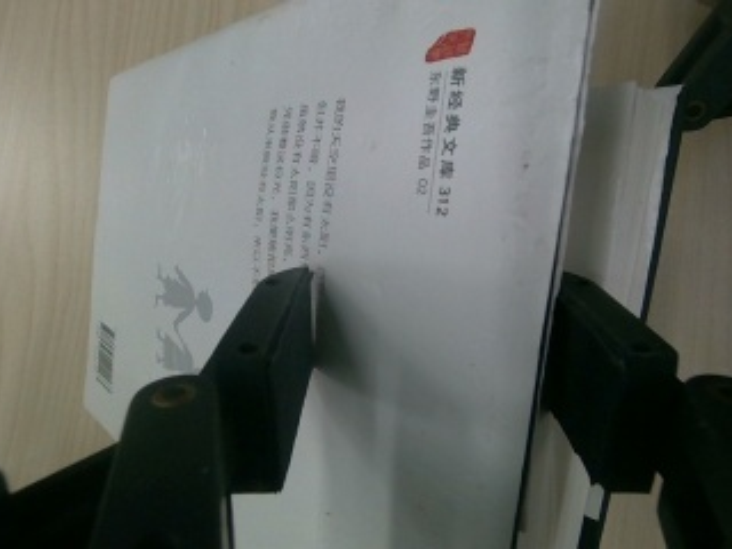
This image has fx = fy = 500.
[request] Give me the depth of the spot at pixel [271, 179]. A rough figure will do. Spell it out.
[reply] Thirteen centimetres.
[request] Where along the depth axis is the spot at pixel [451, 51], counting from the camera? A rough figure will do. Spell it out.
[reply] Nine centimetres.
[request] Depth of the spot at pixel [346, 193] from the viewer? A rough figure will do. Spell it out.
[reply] Ten centimetres.
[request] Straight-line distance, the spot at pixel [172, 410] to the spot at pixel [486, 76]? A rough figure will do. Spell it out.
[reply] Seven centimetres.
